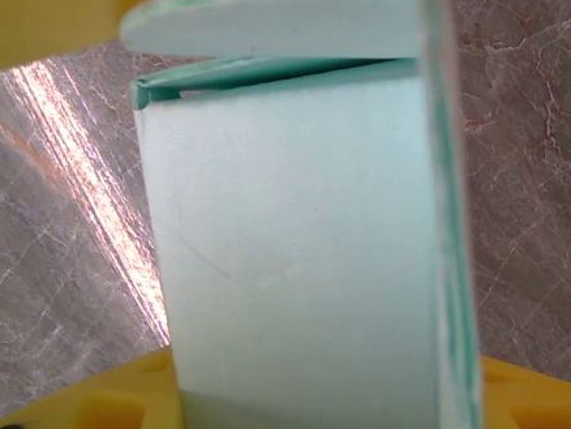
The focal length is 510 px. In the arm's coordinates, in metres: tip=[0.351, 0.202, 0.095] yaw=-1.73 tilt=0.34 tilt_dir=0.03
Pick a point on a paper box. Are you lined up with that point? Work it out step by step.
Paper box: at (307, 249)
Going straight down, the gripper lands at: (338, 371)
Gap right in the picture ≈ -0.003 m
Gap up in the picture ≈ 0.030 m
Picture right, in the arm's axes = (cos(yaw), sin(yaw)) = (cos(-1.73), sin(-1.73)) = (-0.159, -0.987)
Picture up, in the arm's axes = (-sin(yaw), cos(yaw)) = (0.987, -0.159)
Move = gap right · picture right + gap up · picture up = -0.003 · (-0.159, -0.987) + 0.030 · (0.987, -0.159) = (0.030, -0.002) m
Target = tip + move = (0.351, 0.202) + (0.030, -0.002) = (0.381, 0.200) m
Length of the move = √(0.030² + (-0.002)²) = 0.030 m
Lined up (within 0.02 m)? 0.030 ≥ 0.02, so no
